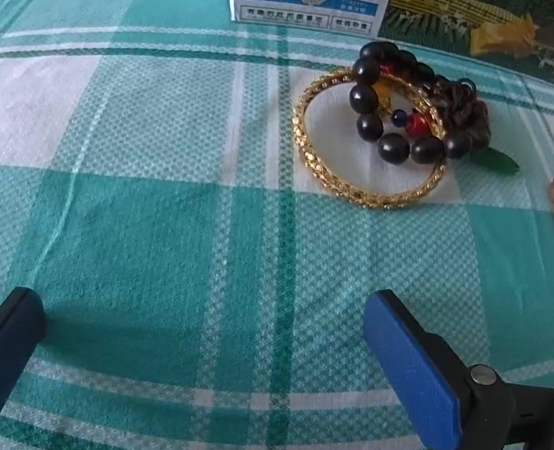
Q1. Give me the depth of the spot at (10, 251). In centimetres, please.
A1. 10.8 cm.

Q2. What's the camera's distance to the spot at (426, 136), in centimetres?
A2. 14.3 cm.

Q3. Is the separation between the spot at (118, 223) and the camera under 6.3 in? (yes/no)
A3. Yes.

